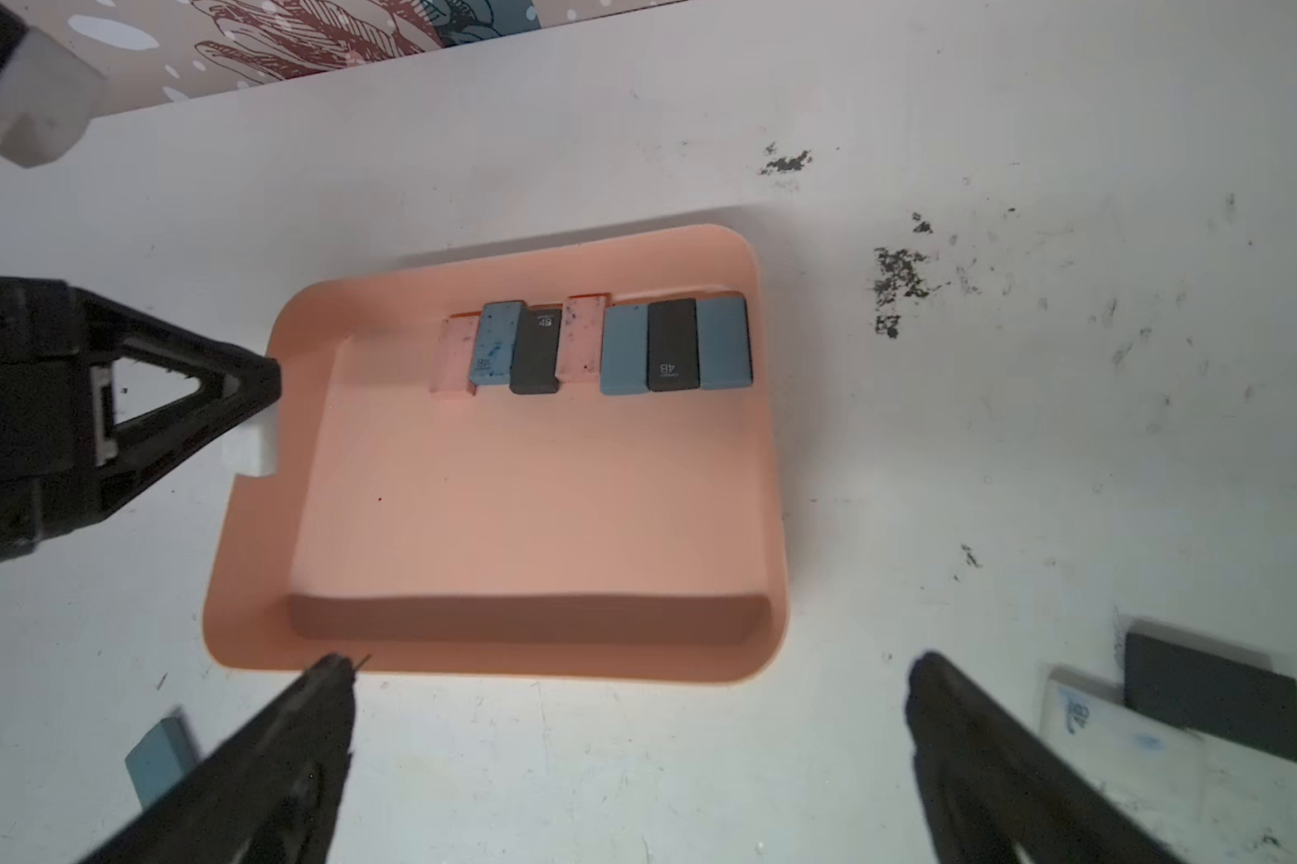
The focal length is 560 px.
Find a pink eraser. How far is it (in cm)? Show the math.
Location: (582, 310)
Edge pixels: (576, 381), (586, 295)
Size in the image = sqrt((586 - 576)^2 + (381 - 295)^2) = 87 px
Actual size ≈ 4.6 cm
Depth = focal length * actual size / size in the image = 560 * 4.6 / 87 = 29.6 cm
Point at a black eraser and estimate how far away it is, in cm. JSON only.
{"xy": [1207, 693], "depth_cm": 19.4}
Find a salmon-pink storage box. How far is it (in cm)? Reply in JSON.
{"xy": [494, 531], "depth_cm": 28.5}
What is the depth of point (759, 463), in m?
0.263
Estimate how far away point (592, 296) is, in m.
0.316
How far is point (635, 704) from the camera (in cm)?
24.4
